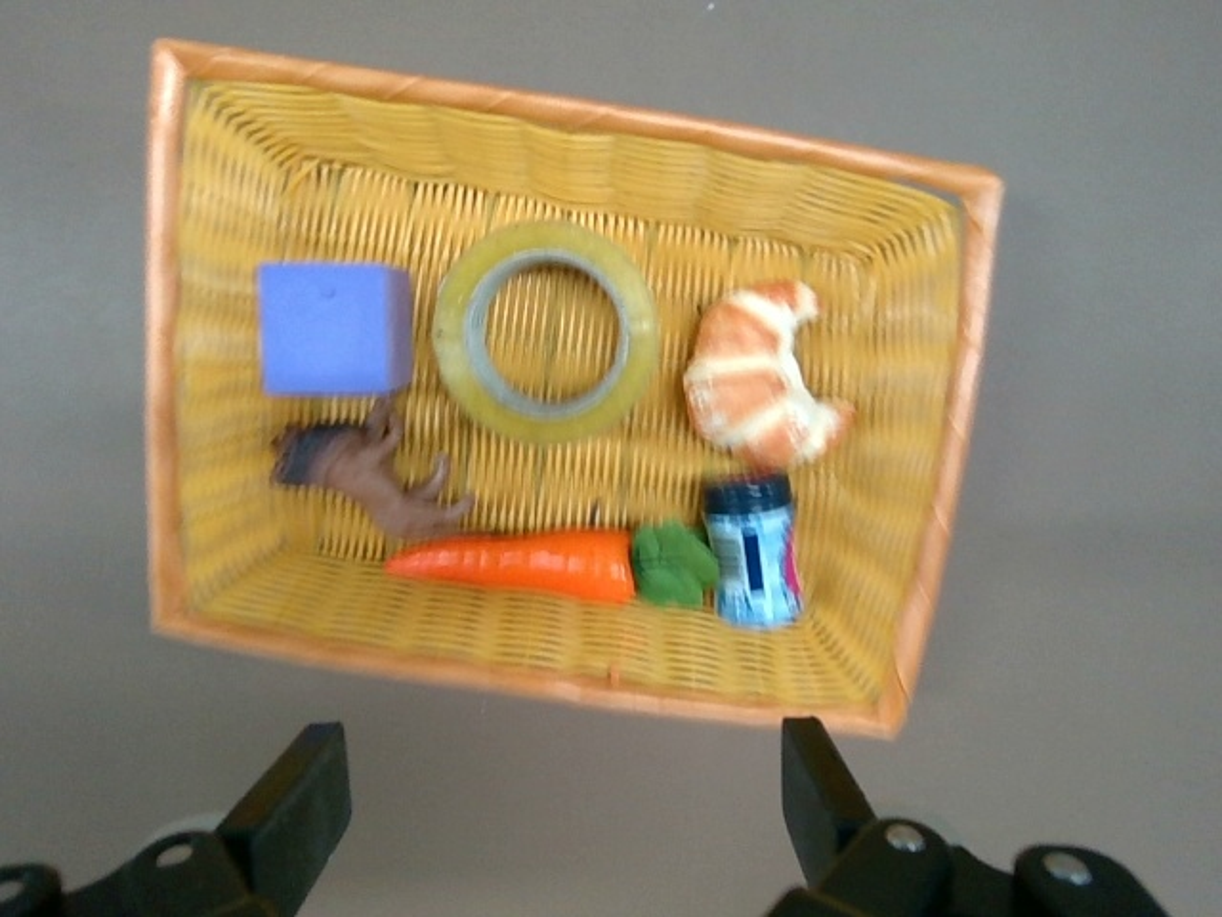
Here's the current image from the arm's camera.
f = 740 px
Could a parallel gripper set to 30 inches close around the brown basket at pixel 281,157?
yep
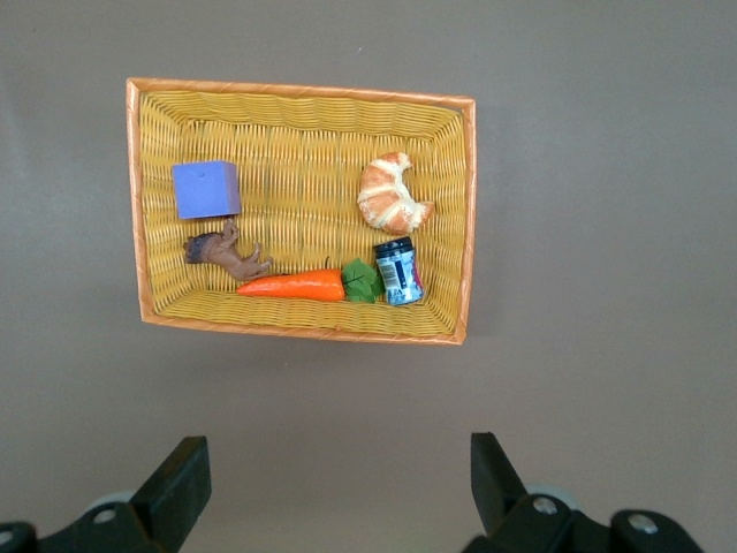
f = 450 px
Could a parallel gripper set to 6 inches close around the cube at pixel 205,184?
yep
